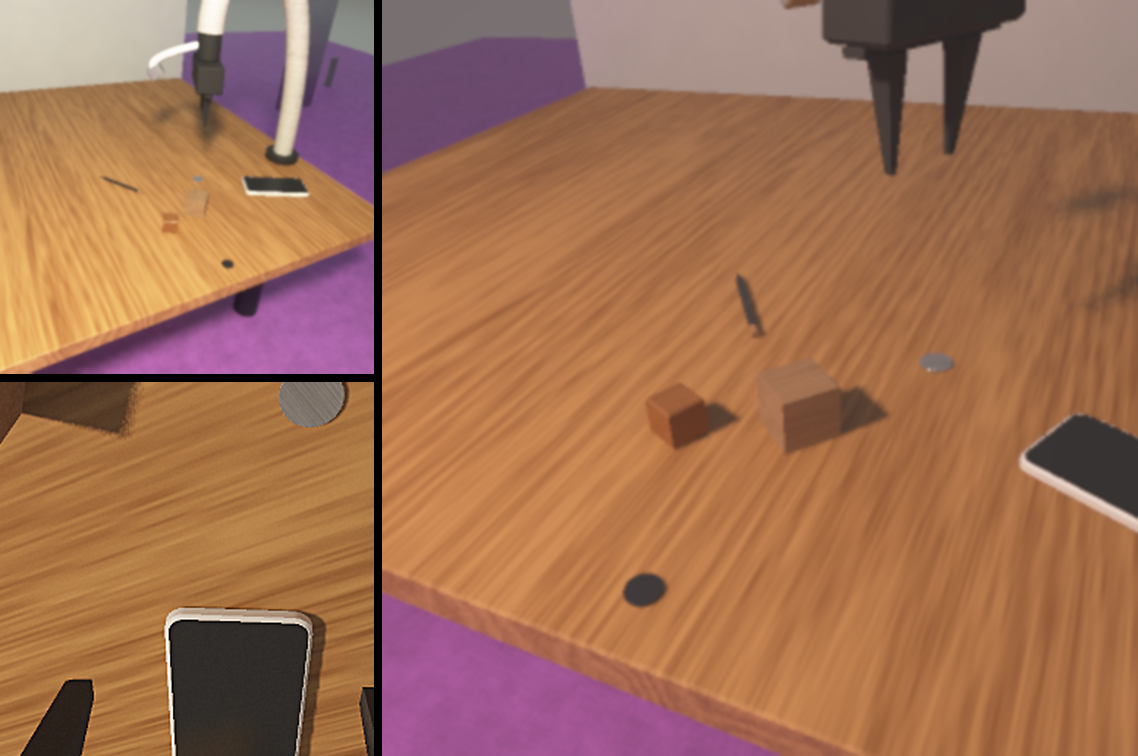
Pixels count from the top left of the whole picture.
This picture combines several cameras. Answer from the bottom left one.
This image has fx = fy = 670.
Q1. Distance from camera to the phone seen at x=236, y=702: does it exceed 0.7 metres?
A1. no

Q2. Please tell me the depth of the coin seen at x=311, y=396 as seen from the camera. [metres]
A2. 0.255

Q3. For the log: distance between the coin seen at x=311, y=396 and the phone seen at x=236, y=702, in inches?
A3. 6.7

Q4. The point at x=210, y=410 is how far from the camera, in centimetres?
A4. 26.5

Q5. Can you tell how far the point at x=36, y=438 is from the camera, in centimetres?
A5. 28.0

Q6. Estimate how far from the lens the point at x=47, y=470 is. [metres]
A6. 0.288

